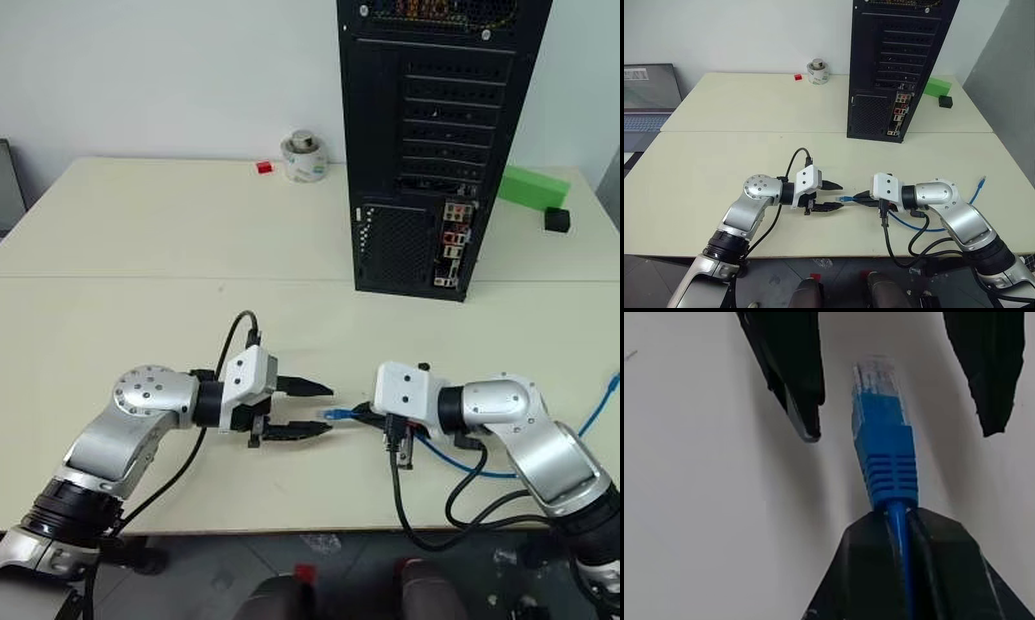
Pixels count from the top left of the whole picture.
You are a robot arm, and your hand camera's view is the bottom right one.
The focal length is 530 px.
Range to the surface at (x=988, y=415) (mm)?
130
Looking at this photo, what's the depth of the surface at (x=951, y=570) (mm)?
72
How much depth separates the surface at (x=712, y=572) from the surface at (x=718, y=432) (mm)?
24
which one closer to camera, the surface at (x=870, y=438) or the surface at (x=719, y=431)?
surface at (x=870, y=438)
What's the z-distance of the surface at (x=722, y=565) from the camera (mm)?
150
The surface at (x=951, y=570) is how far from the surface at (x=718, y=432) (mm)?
117
